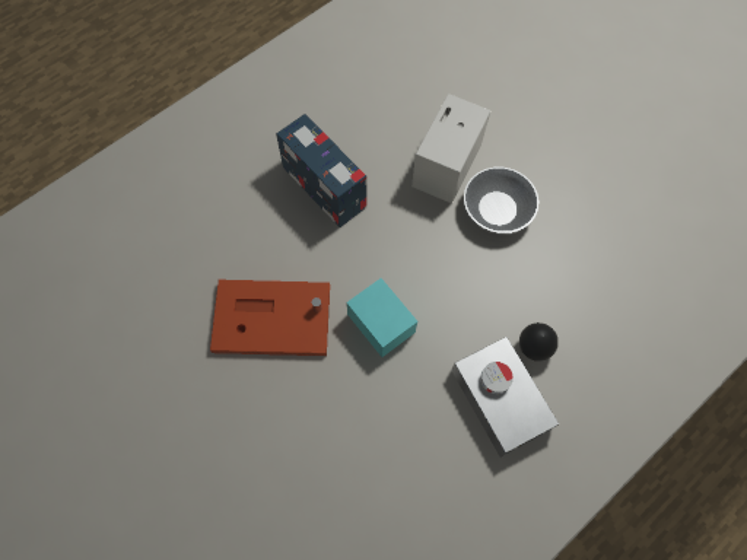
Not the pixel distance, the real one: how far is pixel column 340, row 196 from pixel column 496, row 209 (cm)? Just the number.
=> 18.8
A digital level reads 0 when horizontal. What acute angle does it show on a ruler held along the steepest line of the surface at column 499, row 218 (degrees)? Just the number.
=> 3
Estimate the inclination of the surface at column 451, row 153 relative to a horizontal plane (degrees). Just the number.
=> 0
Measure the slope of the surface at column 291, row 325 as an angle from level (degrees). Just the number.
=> 0
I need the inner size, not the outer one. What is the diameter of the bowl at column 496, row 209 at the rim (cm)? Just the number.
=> 8.0
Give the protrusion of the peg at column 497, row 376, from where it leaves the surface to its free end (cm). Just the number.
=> 1.0
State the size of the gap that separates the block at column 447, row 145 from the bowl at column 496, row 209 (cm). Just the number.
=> 0.8
